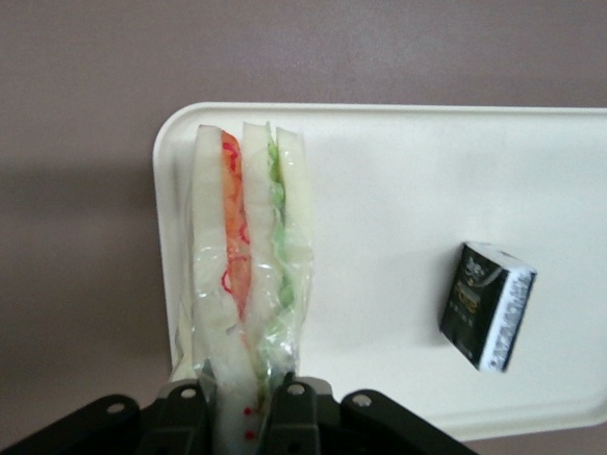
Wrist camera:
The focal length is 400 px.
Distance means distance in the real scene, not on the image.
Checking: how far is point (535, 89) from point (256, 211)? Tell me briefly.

24.1cm or so.

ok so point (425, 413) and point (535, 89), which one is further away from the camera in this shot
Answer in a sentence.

I'd go with point (425, 413).

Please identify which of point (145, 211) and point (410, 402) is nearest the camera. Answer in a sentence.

Point (145, 211) is in front.

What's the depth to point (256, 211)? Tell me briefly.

14.5cm from the camera.

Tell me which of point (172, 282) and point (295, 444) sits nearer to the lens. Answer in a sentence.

Point (295, 444) is closest.

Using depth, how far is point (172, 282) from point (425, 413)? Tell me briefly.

About 23.3cm.

